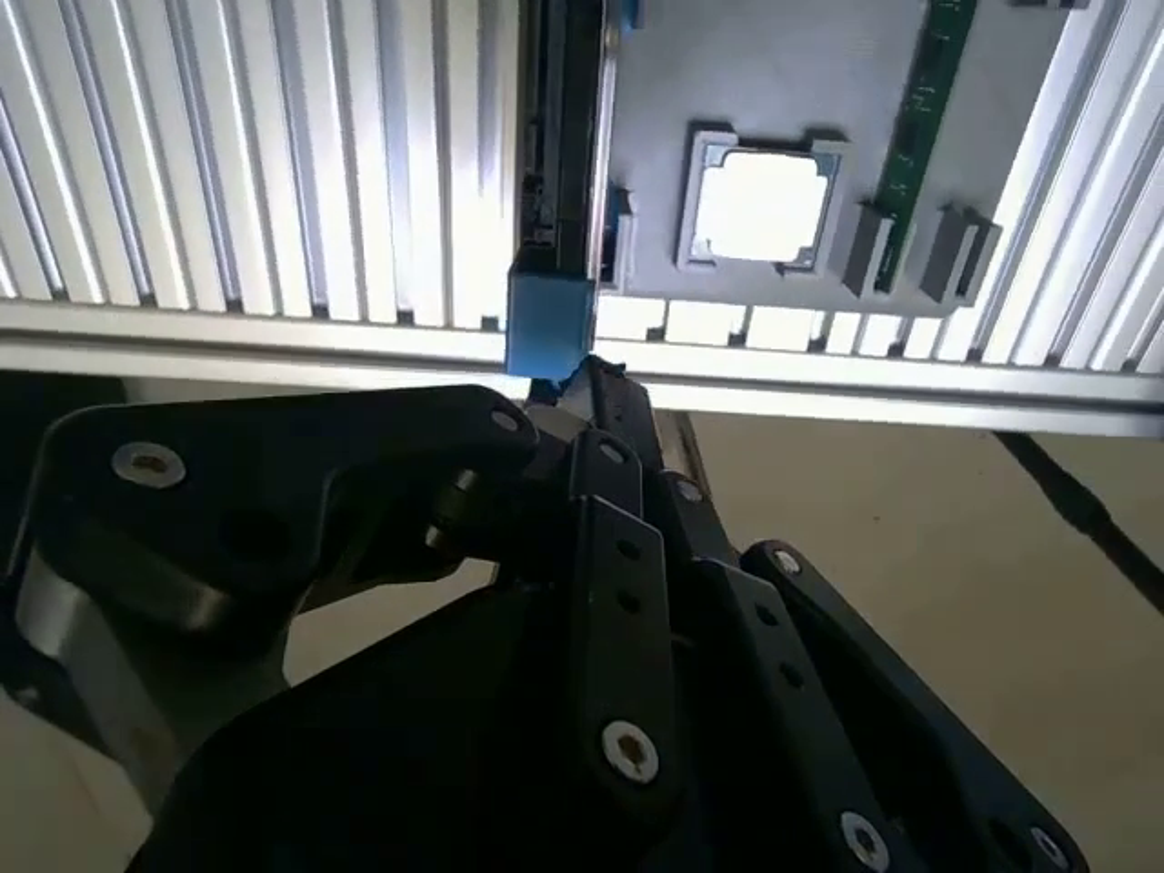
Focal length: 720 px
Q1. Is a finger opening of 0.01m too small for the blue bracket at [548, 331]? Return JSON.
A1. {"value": true}

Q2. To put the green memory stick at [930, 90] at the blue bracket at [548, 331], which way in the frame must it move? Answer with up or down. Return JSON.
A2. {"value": "down"}

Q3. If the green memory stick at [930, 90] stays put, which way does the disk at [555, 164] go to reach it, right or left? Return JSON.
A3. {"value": "right"}

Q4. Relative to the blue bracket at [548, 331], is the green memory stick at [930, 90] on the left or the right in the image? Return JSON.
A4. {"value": "right"}

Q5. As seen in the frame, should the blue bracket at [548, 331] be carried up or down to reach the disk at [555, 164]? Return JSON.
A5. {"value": "up"}

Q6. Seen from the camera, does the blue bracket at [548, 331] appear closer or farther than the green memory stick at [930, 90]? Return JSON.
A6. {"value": "closer"}

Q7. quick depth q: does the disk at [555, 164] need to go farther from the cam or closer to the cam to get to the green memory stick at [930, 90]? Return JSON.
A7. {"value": "farther"}

